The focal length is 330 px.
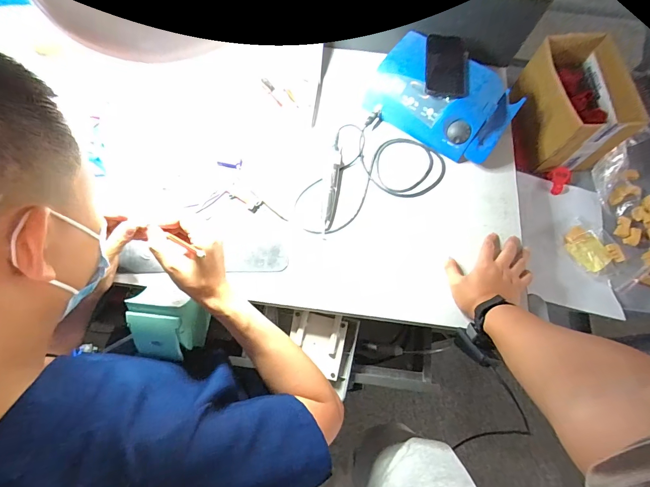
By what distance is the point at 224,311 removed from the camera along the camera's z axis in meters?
0.450

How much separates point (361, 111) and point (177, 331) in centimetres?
53.6

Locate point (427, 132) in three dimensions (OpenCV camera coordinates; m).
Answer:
(0.202, -0.218, 0.649)

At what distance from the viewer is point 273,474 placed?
0.327 m

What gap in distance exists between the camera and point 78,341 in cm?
50.3

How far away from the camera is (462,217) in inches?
24.27

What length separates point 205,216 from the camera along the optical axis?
0.580 meters

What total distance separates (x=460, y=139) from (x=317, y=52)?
0.340 metres

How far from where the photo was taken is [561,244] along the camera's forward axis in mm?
727

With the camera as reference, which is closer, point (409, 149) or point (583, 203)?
point (409, 149)

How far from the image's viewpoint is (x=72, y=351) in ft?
1.605

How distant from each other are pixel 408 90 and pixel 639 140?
2.614ft

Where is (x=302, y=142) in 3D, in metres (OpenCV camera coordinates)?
(-0.043, -0.198, 0.647)

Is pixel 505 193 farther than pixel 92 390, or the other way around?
pixel 505 193

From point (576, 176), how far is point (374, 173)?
546mm

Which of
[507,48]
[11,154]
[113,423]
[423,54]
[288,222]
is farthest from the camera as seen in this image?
[507,48]

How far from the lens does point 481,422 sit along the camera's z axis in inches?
51.15

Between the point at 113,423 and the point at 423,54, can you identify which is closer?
the point at 113,423

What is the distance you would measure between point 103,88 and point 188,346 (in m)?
0.493

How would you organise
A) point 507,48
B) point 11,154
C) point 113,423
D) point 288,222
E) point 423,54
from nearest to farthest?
point 11,154 → point 113,423 → point 288,222 → point 423,54 → point 507,48

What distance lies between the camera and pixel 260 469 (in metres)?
0.320

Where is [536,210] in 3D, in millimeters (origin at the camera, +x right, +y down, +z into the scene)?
(492, -77, 767)

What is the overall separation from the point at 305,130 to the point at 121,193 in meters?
0.354
